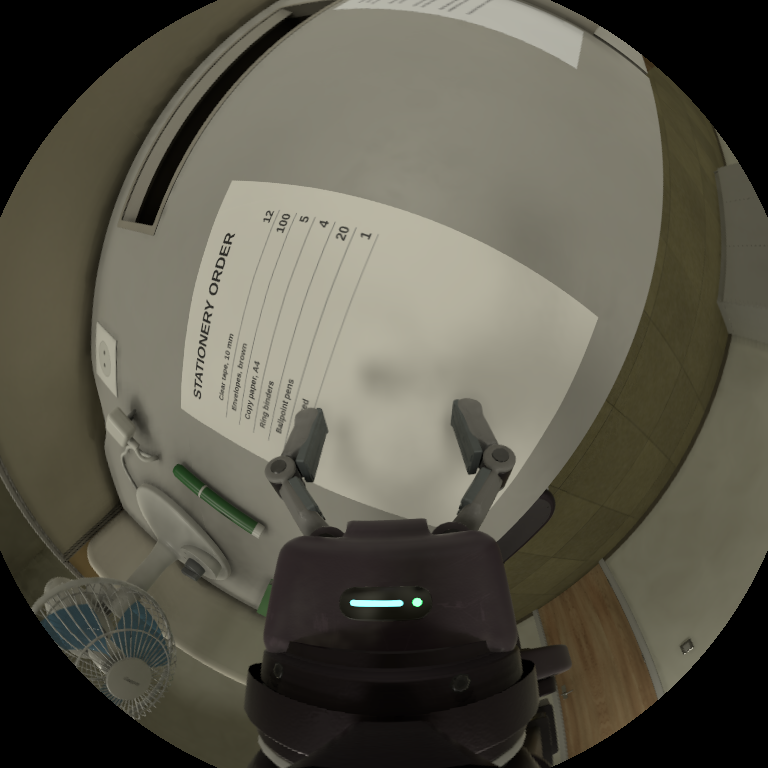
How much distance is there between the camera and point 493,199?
120mm

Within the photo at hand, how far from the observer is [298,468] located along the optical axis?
0.322 ft

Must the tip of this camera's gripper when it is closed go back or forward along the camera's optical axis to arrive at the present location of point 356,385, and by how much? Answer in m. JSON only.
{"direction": "forward", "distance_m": 0.045}

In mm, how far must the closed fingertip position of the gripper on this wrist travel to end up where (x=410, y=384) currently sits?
46

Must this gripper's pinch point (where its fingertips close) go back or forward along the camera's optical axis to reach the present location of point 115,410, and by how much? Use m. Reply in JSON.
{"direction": "forward", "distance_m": 0.052}

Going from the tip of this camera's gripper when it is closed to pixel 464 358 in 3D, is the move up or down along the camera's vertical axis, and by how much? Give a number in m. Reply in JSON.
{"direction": "up", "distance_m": 0.033}

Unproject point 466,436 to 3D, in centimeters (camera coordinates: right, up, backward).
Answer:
(3.4, -2.1, -9.7)

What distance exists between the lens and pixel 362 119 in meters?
0.109

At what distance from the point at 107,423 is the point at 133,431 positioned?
0.039 m

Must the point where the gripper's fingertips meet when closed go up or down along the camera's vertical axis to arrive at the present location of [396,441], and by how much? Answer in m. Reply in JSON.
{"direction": "down", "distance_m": 0.023}

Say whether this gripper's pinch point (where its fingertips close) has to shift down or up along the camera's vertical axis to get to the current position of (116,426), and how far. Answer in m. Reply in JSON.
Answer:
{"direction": "down", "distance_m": 0.031}

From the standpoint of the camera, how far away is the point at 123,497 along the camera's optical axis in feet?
0.967

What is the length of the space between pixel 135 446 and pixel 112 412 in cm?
4.9

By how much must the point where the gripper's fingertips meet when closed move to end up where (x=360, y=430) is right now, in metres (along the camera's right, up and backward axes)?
(-0.018, -0.015, -0.053)

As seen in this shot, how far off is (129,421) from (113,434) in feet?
0.105

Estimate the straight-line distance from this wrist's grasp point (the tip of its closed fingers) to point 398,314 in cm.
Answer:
6.6

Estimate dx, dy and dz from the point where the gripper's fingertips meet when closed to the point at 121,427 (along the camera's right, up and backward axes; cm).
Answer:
(-30.0, -3.2, -5.2)

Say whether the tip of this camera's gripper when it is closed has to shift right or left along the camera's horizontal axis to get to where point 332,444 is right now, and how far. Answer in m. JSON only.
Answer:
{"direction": "left", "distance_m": 0.040}

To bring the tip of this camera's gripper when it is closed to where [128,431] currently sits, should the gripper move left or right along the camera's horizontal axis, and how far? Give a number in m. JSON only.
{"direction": "left", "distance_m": 0.294}

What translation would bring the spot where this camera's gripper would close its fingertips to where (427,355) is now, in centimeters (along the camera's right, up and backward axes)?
(2.5, 3.5, -3.4)
